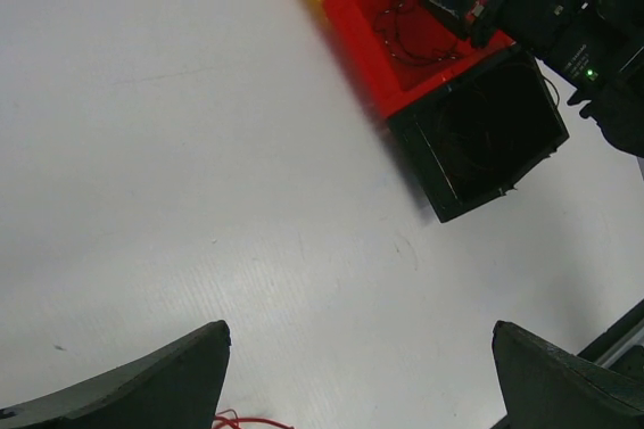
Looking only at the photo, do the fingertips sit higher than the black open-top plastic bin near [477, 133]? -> Nope.
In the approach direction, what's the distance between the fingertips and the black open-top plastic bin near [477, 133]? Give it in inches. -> 15.1in.
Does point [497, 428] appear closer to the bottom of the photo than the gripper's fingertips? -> Yep.
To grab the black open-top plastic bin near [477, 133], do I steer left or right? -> Right.
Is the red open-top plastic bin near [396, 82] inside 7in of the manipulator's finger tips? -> Nope.
